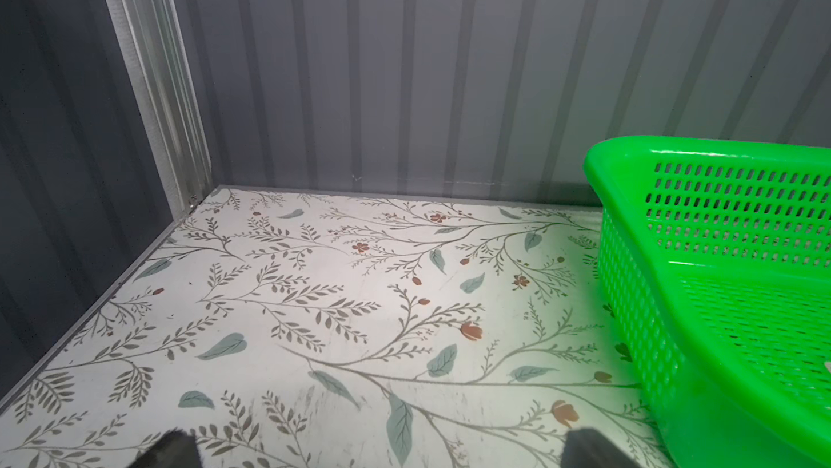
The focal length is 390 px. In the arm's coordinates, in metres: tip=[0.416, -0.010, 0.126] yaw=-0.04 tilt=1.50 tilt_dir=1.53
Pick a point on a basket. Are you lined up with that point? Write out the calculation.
Basket: pixel (763, 246)
Where the gripper would land if it went straight down: below the picture
Error right in the picture ≈ 0.312 m
Error up in the picture ≈ 0.205 m
Picture right, in the arm's axes = (cos(yaw), sin(yaw)) = (cos(-0.04), sin(-0.04)) = (0.999, -0.040)
Picture up, in the arm's axes = (-sin(yaw), cos(yaw)) = (0.040, 0.999)
Move = error right · picture right + error up · picture up = 0.312 · (0.999, -0.040) + 0.205 · (0.040, 0.999) = (0.320, 0.192) m
New position = tip + move = (0.416, -0.010) + (0.320, 0.192) = (0.736, 0.182) m
Distance to move = √(0.320² + 0.192²) = 0.373 m
Lined up (within 0.02 m)? 0.373 ≥ 0.02, so no
